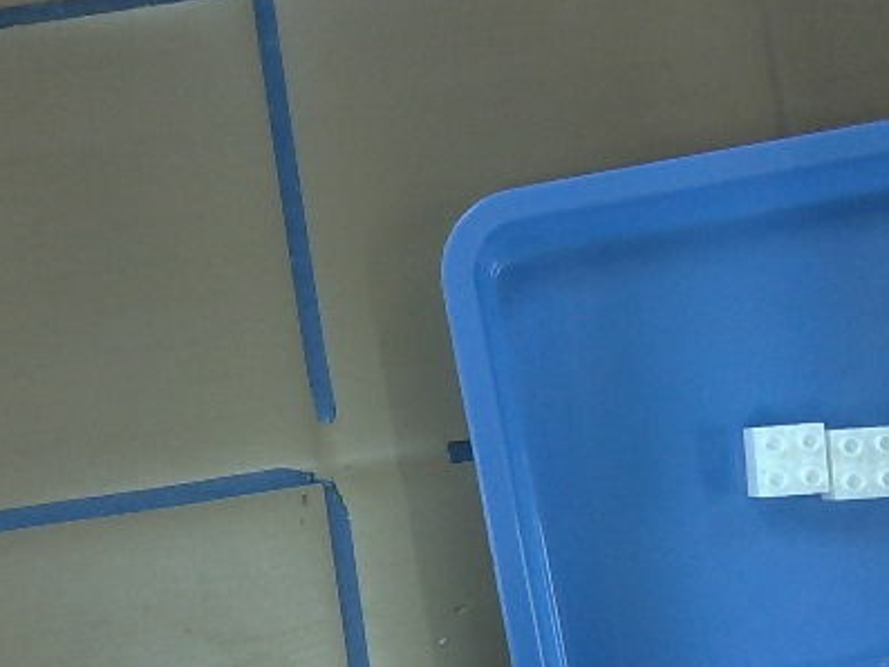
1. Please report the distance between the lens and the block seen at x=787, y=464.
47.0 cm
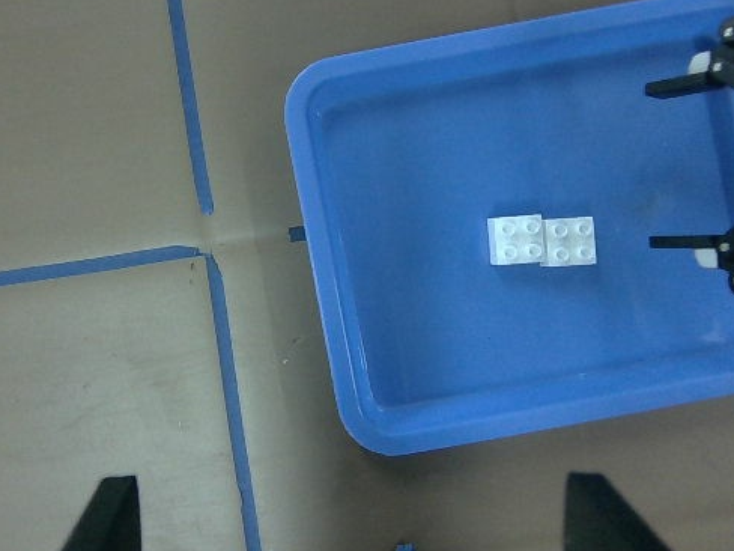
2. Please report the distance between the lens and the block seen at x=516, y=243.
47.0 cm
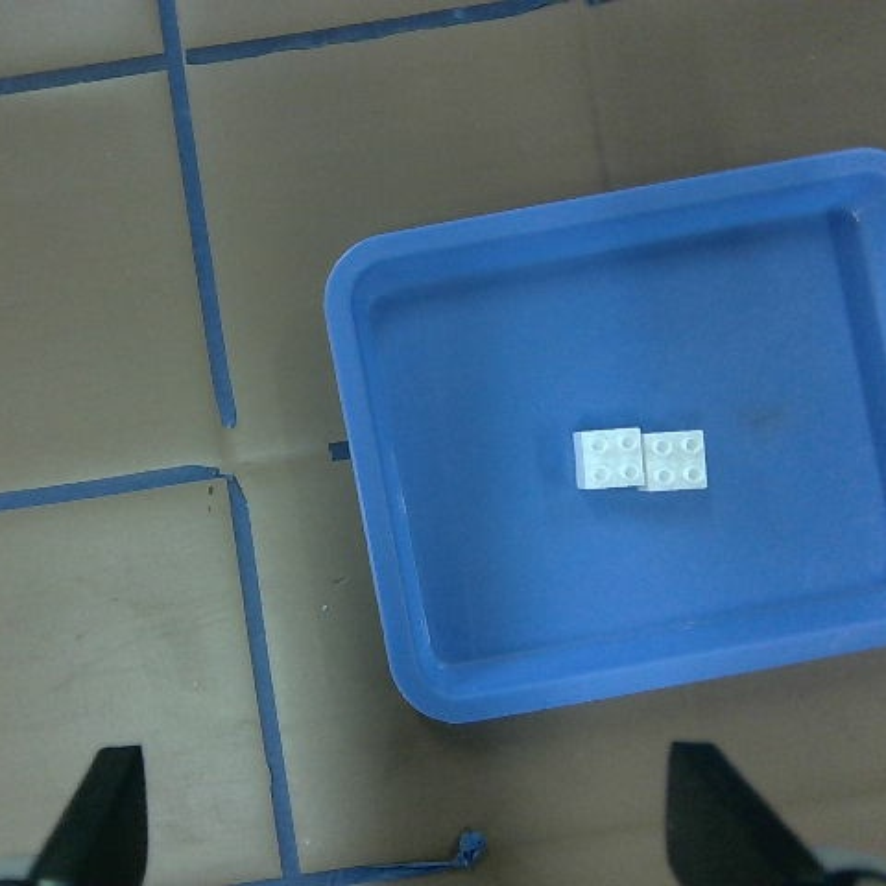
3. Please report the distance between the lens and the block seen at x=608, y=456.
46.9 cm
